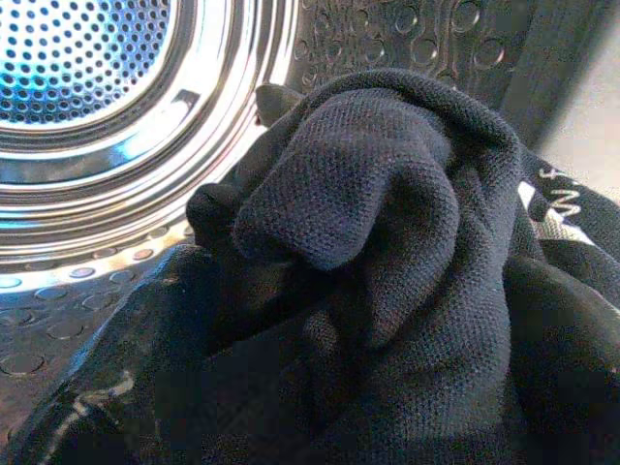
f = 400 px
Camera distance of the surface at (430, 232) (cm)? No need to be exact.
approximately 6 cm
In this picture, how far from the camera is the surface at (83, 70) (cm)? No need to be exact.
approximately 44 cm
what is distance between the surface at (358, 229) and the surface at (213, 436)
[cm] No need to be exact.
approximately 5 cm
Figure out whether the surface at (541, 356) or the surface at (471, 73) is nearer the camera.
the surface at (541, 356)
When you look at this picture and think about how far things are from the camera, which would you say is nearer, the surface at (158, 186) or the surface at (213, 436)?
the surface at (213, 436)
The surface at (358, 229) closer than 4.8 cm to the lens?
no
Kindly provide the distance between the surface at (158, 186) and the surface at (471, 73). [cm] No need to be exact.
approximately 39 cm
